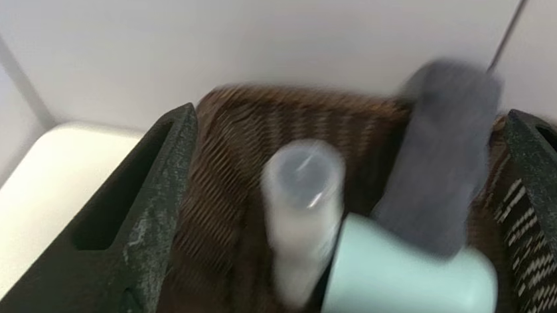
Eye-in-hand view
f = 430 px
(1) Can you tell whether the dark grey cloth at [437, 180] is broader than 0.9 inches?
A. No
B. Yes
Solution: B.
(2) From the camera, how far is the bottle at [304, 168]?
A. 5 inches
B. 9 inches
Solution: B.
(3) Can you tell how far the dark grey cloth at [437, 180] is from the camera?
A. 11 inches
B. 19 inches
Solution: A.
(4) I'd like the real length of the dark grey cloth at [437, 180], please.
A. 5 inches
B. 8 inches
Solution: A.
